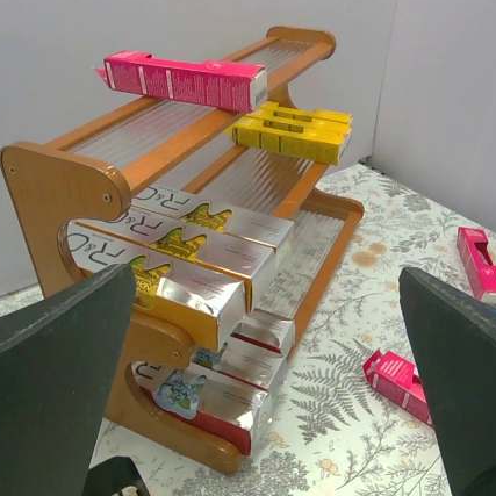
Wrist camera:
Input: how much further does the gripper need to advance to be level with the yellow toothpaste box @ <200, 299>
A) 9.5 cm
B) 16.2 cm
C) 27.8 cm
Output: A
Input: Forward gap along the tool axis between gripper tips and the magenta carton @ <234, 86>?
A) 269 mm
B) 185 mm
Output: A
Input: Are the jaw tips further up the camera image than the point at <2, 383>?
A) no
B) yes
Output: B
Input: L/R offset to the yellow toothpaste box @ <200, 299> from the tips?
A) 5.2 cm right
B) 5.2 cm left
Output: B
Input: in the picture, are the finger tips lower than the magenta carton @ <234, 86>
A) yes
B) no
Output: A
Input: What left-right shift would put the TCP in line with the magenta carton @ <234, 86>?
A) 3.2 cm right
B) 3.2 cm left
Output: B
